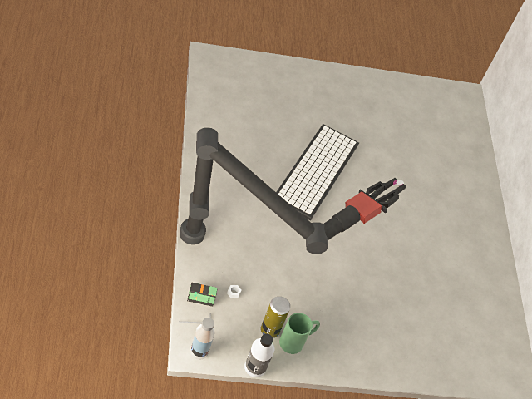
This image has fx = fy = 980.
Input: Along the viewing direction, how far away is the can near column 275, row 316?
Output: 2.48 metres
Input: If I'm looking through this camera, how far away is point column 22, row 251?
Output: 3.62 metres
Input: Give an estimate of the distance between point column 225, row 356 and point column 161, row 357.
Output: 1.01 metres
Input: What is the distance between the mug near column 297, row 332 and the bottle near column 203, row 339, measured point to point?
Output: 0.30 metres
Input: Next, the distance between point column 120, row 57 and the can near column 275, row 316.
Output: 2.16 metres
